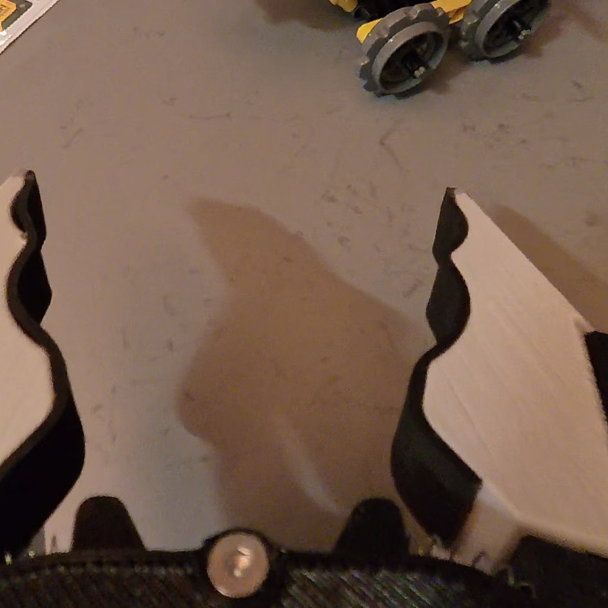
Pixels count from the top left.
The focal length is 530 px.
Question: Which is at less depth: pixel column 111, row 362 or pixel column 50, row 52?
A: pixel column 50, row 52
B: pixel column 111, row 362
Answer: B

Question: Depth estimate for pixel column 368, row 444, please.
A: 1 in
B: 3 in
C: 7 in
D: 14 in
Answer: C

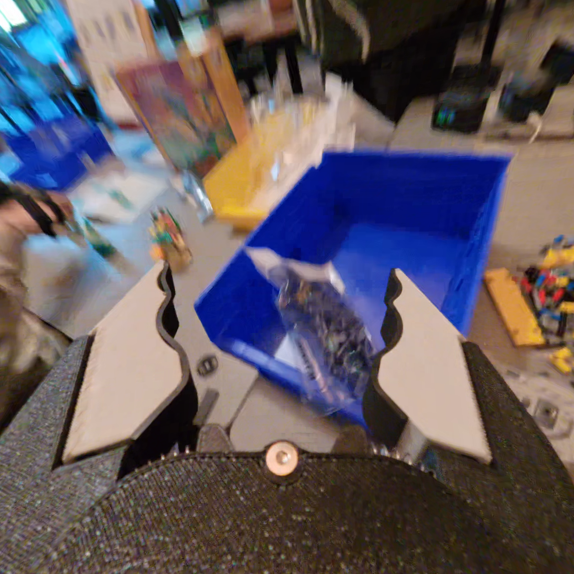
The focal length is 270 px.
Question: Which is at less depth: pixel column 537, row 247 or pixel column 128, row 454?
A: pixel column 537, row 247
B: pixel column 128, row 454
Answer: B

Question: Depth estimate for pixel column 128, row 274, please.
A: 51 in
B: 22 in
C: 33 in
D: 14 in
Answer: B

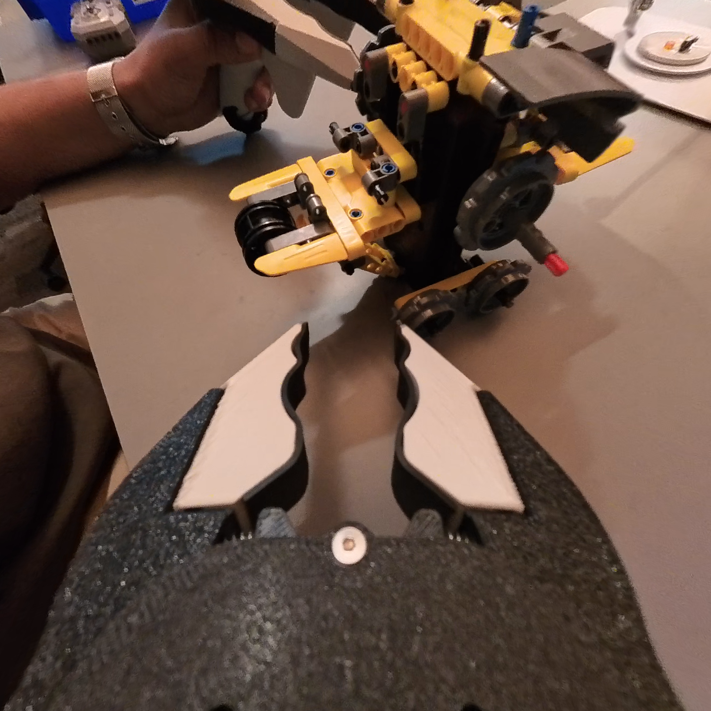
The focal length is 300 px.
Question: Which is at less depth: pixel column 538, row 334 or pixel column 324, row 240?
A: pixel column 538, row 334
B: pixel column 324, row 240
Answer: B

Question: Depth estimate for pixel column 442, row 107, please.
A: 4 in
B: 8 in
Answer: A

